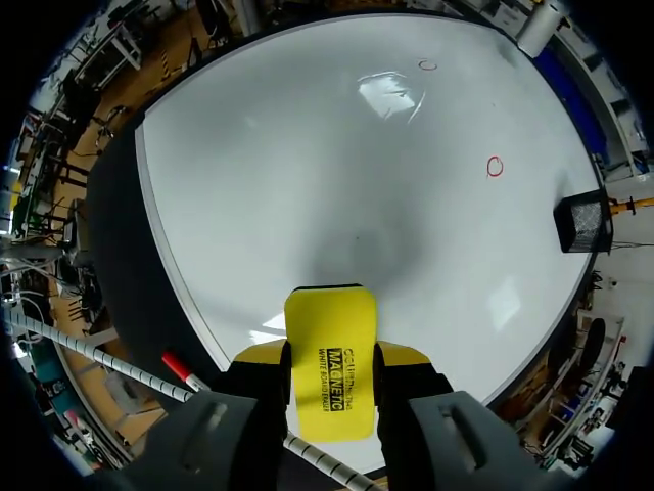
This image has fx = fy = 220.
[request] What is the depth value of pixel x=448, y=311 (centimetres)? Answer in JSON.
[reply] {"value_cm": 17.7}
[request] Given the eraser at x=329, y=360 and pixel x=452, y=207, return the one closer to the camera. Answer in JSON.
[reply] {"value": "eraser at x=329, y=360"}
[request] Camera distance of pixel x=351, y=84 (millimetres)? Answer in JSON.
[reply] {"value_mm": 179}
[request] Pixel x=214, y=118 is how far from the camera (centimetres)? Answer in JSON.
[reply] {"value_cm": 17.4}
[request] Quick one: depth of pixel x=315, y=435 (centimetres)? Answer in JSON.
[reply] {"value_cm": 8.9}
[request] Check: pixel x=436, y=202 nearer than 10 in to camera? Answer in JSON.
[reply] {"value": true}
